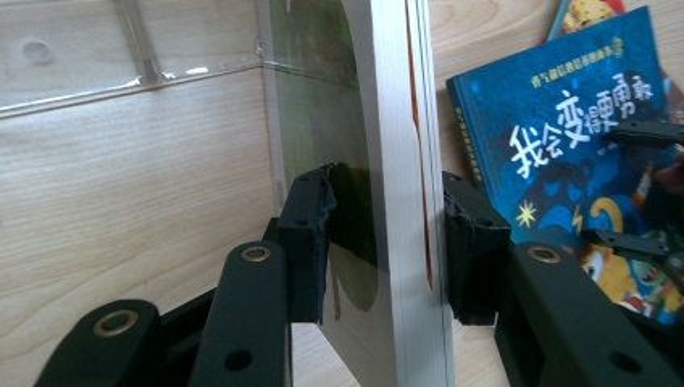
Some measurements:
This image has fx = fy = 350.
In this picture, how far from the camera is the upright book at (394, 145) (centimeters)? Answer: 8.2
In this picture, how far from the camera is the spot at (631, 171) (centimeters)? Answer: 27.7
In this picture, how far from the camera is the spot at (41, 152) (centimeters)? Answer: 15.2
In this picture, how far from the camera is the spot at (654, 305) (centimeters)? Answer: 29.1
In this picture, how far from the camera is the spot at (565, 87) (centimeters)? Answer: 24.4
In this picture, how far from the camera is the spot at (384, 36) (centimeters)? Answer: 8.0
